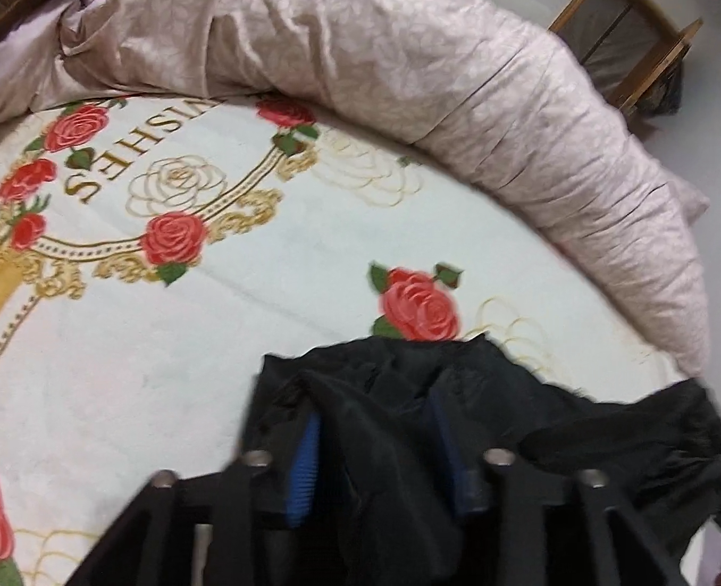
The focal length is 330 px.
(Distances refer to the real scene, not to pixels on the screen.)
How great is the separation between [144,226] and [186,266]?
0.065 meters

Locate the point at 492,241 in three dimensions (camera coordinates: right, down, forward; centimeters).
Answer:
(18.9, -7.6, 44.3)

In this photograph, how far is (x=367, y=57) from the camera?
35.8cm

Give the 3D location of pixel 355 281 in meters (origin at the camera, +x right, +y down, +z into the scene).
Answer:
(-0.005, -0.011, 0.306)

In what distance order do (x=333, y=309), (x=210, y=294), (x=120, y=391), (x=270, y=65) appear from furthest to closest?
(x=270, y=65)
(x=333, y=309)
(x=210, y=294)
(x=120, y=391)

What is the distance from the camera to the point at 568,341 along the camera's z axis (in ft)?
1.288

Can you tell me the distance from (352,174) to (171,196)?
22.1cm

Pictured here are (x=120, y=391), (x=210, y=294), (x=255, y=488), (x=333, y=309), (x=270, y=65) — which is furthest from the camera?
(x=270, y=65)

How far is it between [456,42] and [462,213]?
266 millimetres

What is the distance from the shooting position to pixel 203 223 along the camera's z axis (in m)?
0.276

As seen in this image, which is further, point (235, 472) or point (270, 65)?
point (270, 65)

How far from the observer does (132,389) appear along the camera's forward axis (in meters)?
0.180

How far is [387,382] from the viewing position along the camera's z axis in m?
0.185

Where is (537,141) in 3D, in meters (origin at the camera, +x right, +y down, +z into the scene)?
(0.280, -0.249, 0.429)

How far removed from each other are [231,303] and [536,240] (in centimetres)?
50.3

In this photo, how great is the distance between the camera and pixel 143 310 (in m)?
0.213

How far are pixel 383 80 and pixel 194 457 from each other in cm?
47.3

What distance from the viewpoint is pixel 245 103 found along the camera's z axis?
16.10 inches

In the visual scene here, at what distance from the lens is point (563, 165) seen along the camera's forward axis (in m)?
0.431

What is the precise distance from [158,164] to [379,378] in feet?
1.059

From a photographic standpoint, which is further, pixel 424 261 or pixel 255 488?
pixel 424 261

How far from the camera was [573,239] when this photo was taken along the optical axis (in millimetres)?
500

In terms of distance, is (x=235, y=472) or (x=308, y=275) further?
(x=308, y=275)
